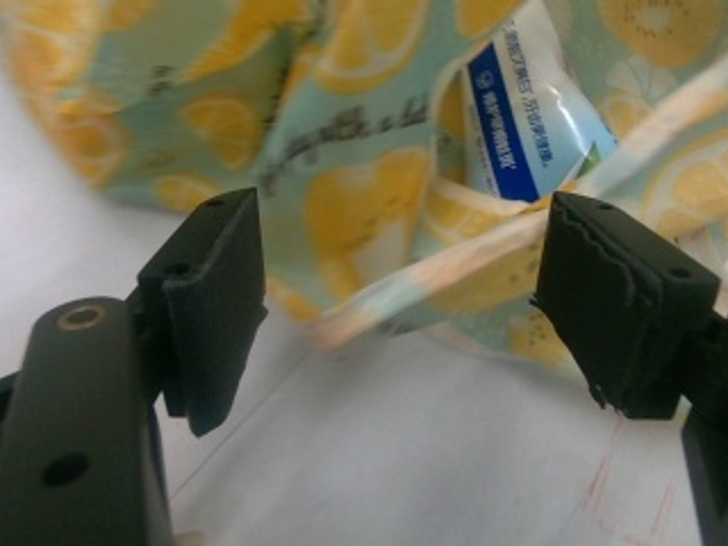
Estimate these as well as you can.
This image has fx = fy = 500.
What's the depth to point 337,453 in centimeters? Tell me briefly.
Point 337,453 sits about 14.3 centimeters away.
Find the distance between point 695,385 and the camera. Measure in centimeters. Tell me briefly.
Point 695,385 sits about 7.6 centimeters away.
What's the z-distance of point 535,383 from the camera in centimeters? Tell me briefly.
Maybe 15.7 centimeters.
distance from camera to point 396,360 in centimeters? Tell me briefly.
15.3 centimeters or so.
Estimate depth: point 590,501. Measure in centimeters. Tell me briefly.
Close to 14.9 centimeters.
How far apart are point 535,383 and point 695,385 in real space, point to point in centimeters? Tell me briefly.
Roughly 8.3 centimeters in a straight line.
the camera and point 144,119 less than 20 centimeters apart?
Yes.
